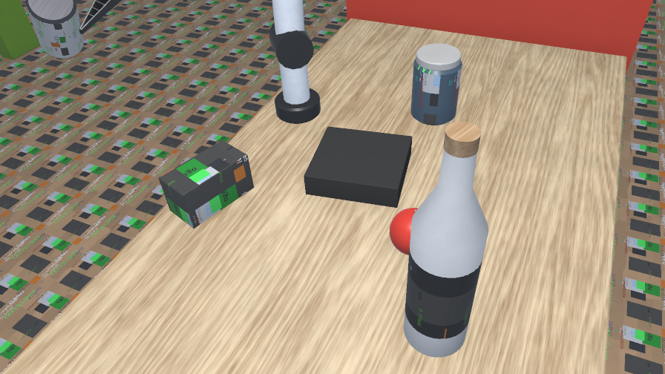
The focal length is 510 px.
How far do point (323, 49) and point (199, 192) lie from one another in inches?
23.42

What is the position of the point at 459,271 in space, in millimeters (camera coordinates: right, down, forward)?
(125, 84, 504)

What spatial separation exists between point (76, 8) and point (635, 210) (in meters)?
1.746

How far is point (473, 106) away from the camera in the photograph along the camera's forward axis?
100.6 centimetres

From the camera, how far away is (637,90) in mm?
2281

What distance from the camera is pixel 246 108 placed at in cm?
233.4

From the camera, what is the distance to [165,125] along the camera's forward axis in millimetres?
2267

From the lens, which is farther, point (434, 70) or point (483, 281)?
point (434, 70)

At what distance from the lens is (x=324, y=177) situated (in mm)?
804

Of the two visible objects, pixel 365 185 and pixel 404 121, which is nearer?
pixel 365 185

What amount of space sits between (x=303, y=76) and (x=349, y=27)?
42.0 centimetres

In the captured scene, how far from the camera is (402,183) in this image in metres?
0.830

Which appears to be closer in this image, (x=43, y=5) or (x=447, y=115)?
(x=43, y=5)

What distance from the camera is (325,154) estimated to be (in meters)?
0.848

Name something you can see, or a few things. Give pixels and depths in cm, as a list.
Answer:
- jar (436, 84): 90.0 cm
- box (359, 166): 82.0 cm
- can (56, 26): 74.6 cm

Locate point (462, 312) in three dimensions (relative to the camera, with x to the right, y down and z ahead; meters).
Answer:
(0.142, 0.136, 0.556)

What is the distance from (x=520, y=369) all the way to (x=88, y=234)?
1.593 m

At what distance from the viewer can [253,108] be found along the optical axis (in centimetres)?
233.1
